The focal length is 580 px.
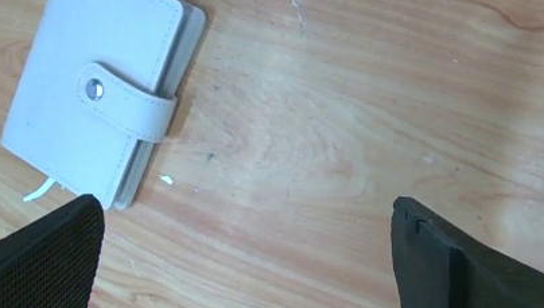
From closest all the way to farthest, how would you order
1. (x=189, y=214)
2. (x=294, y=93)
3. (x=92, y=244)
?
(x=92, y=244), (x=294, y=93), (x=189, y=214)

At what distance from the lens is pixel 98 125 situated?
269mm

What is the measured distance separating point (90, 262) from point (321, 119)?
0.136 meters

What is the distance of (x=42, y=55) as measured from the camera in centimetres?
27.6

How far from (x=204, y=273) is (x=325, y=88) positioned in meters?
0.105

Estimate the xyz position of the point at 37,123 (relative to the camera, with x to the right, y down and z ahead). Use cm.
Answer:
(-11.5, -1.5, 28.2)

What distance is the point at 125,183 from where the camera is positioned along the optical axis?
0.892 ft

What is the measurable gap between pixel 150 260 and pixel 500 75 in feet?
0.593

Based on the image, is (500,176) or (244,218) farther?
(244,218)

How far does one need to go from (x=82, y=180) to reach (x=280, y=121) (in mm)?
99

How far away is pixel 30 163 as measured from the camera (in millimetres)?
286

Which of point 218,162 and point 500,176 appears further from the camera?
point 218,162

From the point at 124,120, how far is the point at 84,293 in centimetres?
13.5

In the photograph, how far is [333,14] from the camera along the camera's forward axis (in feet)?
0.805

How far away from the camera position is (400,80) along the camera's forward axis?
239 mm

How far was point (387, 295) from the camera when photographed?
0.250 m

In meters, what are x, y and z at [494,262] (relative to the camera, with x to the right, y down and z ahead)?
(0.038, 0.019, 0.100)

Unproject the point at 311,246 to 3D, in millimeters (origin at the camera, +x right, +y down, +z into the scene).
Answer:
(18, 41, 259)

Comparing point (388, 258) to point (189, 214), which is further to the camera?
point (189, 214)

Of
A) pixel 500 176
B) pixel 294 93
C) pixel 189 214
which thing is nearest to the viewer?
pixel 500 176

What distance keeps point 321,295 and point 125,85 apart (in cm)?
12.7

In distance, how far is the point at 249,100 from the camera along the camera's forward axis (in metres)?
0.261

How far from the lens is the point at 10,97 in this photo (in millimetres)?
303
